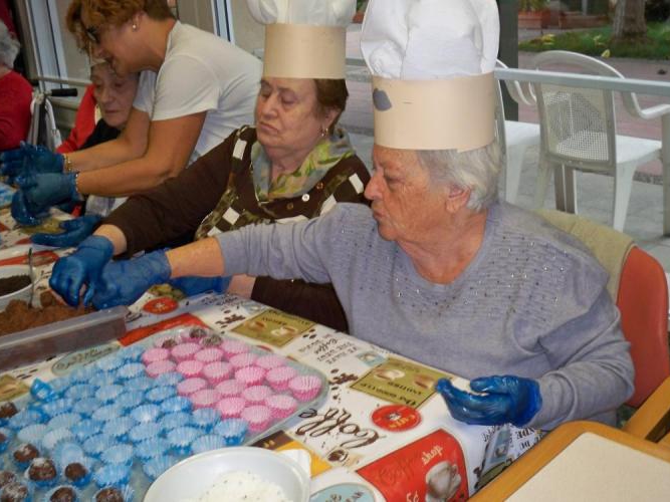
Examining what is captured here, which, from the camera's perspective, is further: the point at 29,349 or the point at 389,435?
the point at 29,349

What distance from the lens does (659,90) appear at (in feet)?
7.77

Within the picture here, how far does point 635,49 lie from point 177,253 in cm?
201

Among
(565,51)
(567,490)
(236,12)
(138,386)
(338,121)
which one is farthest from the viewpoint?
(236,12)

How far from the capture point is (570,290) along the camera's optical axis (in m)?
1.15

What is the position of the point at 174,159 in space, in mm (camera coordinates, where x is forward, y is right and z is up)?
(2156, -486, 278)

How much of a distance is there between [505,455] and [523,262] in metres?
0.32

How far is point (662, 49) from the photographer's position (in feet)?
8.54

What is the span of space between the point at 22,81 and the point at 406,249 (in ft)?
10.7

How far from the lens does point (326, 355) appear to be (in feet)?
3.95

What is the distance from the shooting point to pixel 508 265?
121cm

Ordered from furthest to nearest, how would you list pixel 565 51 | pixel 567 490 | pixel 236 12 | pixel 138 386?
pixel 236 12
pixel 565 51
pixel 138 386
pixel 567 490

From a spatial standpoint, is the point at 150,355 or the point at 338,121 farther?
the point at 338,121

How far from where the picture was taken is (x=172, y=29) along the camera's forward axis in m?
2.23

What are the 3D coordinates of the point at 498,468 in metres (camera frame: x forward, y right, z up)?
(1.05, 0.24, -0.31)

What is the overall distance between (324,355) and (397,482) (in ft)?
1.16

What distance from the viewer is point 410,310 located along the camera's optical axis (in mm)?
1288

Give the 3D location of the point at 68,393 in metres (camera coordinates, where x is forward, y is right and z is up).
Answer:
(1.06, -0.40, -0.21)

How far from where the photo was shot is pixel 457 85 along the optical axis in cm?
117

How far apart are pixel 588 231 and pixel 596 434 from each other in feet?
1.70

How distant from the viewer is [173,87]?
6.87 feet

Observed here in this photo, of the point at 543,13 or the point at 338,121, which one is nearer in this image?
the point at 338,121

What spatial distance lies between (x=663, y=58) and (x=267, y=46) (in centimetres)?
160
